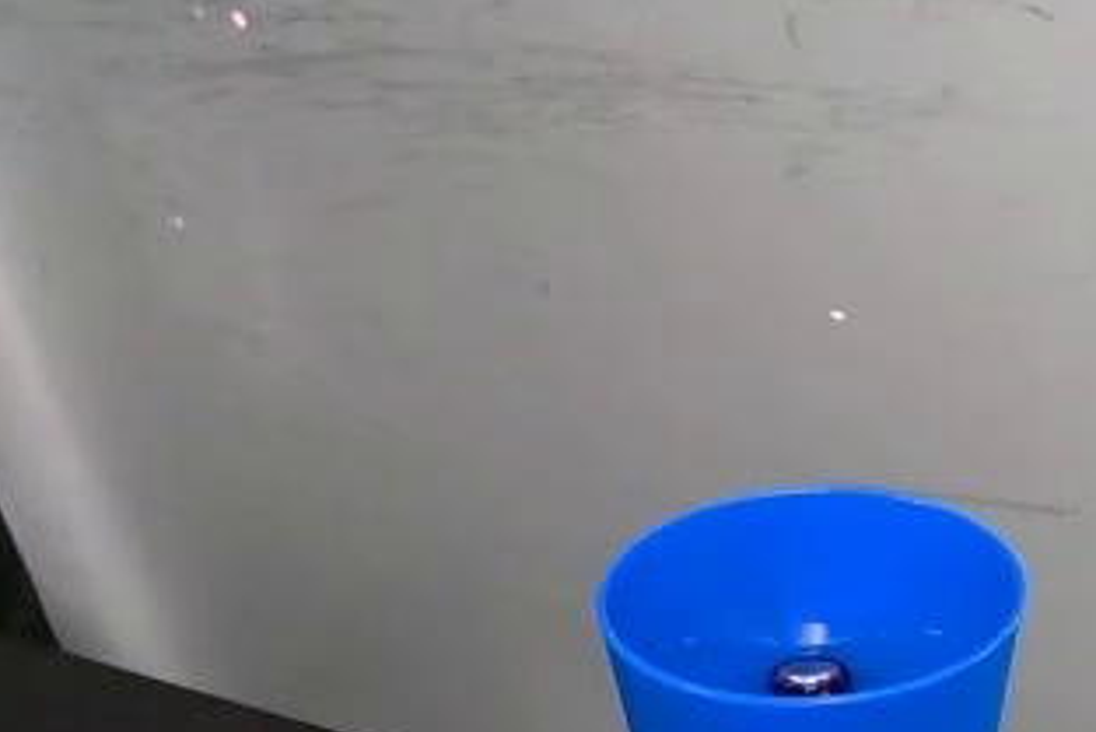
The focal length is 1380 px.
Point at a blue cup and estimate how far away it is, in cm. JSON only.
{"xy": [821, 639], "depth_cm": 23.8}
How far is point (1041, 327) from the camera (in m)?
0.596
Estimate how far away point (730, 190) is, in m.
0.634
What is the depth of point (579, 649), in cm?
84.4
